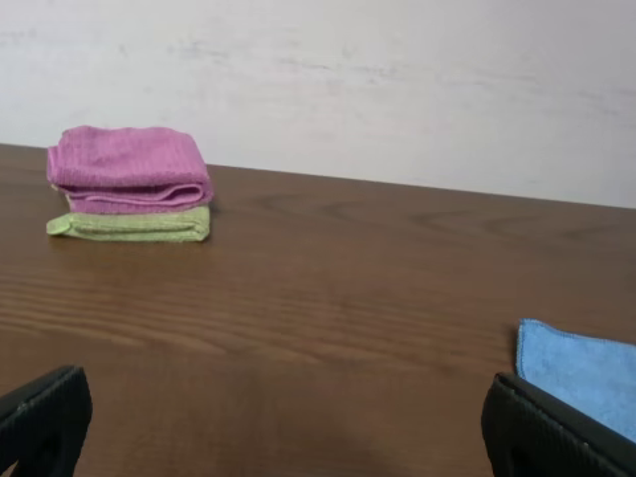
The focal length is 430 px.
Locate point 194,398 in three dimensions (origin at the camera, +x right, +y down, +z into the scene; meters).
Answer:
(-0.084, 0.108, 0.283)

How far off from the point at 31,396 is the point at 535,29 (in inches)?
26.12

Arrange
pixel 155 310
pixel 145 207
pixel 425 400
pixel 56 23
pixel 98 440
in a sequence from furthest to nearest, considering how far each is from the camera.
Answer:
pixel 56 23 → pixel 145 207 → pixel 155 310 → pixel 425 400 → pixel 98 440

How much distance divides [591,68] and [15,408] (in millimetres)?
719

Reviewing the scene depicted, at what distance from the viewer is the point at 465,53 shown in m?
0.58

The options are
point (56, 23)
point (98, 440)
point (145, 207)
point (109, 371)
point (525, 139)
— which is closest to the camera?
point (98, 440)

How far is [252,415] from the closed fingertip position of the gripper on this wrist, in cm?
20.5

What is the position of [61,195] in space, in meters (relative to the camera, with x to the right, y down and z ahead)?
(-0.302, -0.051, 0.481)

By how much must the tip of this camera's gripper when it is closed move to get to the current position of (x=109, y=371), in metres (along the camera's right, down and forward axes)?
(-0.138, 0.059, 0.194)

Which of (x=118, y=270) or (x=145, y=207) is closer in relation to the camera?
(x=118, y=270)

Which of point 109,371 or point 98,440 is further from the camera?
point 109,371

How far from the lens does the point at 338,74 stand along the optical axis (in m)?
0.58

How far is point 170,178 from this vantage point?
42.1 cm

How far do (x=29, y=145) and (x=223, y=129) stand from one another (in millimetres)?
285

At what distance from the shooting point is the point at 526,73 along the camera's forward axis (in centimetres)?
59.4

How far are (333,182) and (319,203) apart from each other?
7.5 cm

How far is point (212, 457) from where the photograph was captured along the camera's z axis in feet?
0.82

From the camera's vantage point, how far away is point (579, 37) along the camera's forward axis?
1.896ft

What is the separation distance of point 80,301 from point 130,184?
127 millimetres

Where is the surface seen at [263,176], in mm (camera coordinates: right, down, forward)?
(-78, -86, 600)

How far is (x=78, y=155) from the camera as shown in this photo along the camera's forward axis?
16.34 inches

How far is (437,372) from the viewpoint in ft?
1.10

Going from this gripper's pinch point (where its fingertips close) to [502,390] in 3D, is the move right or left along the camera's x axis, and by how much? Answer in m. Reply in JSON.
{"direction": "right", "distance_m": 0.046}

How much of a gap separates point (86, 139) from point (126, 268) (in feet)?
0.51

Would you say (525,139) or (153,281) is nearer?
(153,281)

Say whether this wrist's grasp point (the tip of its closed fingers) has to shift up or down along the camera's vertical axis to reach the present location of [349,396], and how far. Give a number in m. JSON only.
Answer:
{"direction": "down", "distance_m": 0.077}

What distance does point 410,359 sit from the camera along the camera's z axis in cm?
34.4
